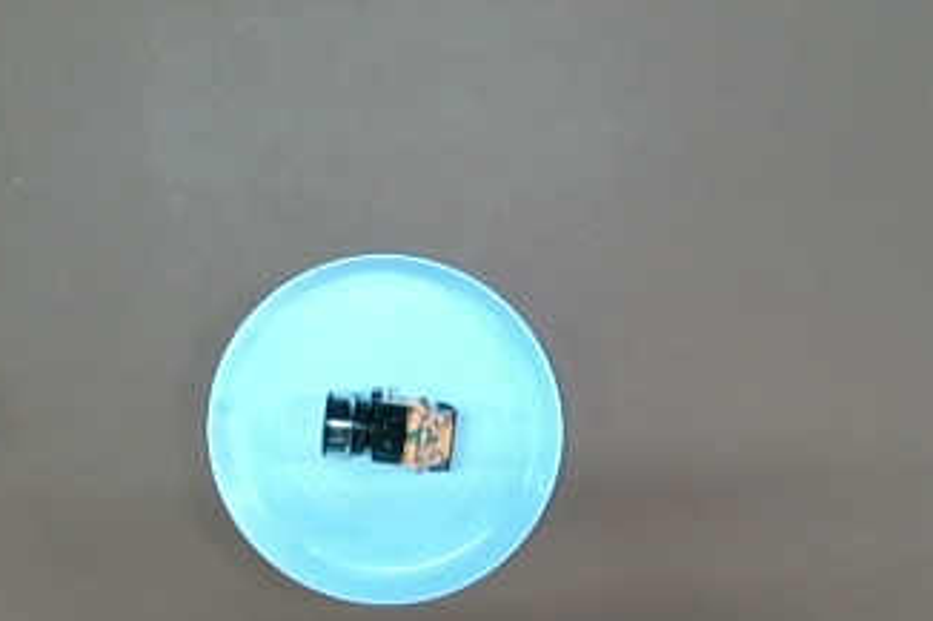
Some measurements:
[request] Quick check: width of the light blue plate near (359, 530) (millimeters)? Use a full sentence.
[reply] In reality, the light blue plate near (359, 530) is 186 mm wide.
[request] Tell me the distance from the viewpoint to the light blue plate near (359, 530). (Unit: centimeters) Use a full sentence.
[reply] From the lens, the light blue plate near (359, 530) is about 60.1 cm away.
